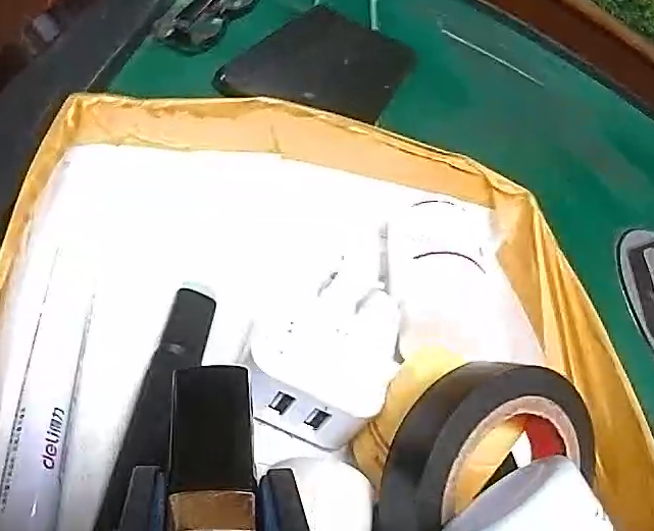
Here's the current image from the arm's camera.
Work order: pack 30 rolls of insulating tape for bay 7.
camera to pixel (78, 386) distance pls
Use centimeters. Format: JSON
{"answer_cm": 14.8}
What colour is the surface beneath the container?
The surface is green.
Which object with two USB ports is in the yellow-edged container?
The white charger
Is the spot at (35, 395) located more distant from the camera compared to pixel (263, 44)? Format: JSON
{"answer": false}
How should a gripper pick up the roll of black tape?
Grip the ring across its wall
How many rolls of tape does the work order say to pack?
30 rolls
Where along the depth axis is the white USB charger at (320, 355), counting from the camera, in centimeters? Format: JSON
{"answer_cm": 16.0}
